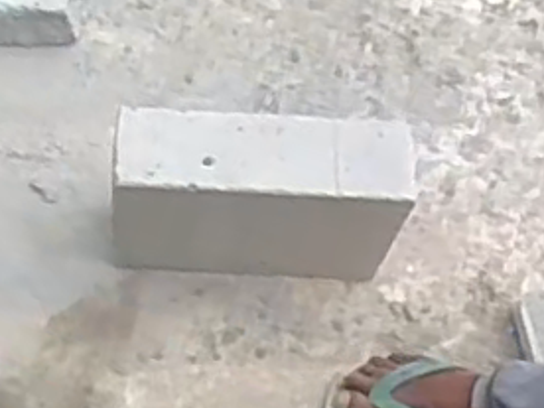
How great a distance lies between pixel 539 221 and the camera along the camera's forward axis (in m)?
1.408

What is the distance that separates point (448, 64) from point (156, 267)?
51.2 centimetres

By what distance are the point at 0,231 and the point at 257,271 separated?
12.03 inches

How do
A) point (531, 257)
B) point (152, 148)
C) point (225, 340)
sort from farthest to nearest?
1. point (531, 257)
2. point (225, 340)
3. point (152, 148)

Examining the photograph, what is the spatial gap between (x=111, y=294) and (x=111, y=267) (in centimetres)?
3.4

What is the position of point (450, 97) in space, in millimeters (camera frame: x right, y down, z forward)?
(231, -139, 1503)

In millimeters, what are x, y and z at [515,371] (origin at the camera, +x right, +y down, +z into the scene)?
(240, 167, 1143)

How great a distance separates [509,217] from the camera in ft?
4.610

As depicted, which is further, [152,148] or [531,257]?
[531,257]

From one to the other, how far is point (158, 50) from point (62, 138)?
0.194 meters

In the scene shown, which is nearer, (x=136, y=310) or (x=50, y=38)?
(x=136, y=310)

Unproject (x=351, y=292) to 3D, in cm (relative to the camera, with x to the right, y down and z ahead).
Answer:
(9.1, 10.2, 130.4)

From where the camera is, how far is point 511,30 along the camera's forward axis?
1.583 meters

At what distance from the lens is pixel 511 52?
5.127 feet

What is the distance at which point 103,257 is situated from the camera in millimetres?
1287

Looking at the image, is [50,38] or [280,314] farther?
[50,38]

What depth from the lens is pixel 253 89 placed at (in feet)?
4.828

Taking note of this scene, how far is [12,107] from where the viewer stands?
4.563ft

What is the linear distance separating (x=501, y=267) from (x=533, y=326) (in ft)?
0.304

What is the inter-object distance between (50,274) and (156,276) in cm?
12.4

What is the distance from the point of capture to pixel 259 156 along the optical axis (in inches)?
45.69

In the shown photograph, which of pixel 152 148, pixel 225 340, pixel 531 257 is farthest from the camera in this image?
pixel 531 257

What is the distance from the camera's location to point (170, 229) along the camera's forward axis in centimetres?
120.5
